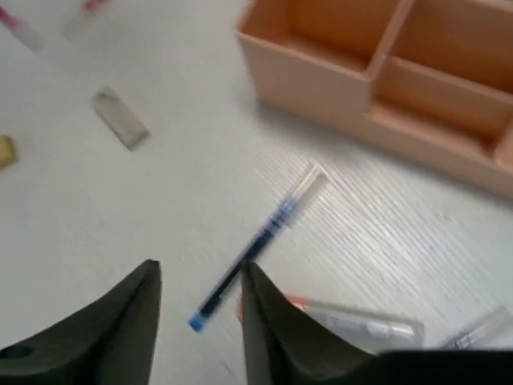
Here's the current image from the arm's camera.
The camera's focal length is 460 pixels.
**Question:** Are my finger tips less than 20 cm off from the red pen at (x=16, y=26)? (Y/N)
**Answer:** N

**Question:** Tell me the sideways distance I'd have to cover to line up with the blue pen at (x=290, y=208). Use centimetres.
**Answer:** Maybe 5.5 cm to the right.

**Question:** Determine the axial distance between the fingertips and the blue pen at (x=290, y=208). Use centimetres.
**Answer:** The blue pen at (x=290, y=208) is 12.9 cm ahead.

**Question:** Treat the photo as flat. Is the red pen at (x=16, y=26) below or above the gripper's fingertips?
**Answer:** The red pen at (x=16, y=26) appears above the gripper's fingertips in the photo.

